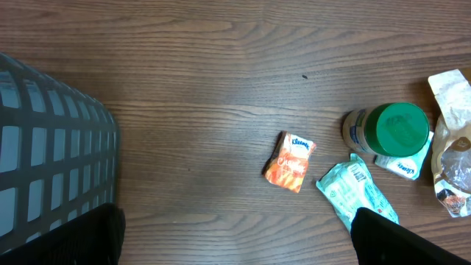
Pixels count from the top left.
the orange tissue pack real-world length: 0.072 m
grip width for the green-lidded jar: 0.061 m
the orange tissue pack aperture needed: 0.051 m
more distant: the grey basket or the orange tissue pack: the orange tissue pack
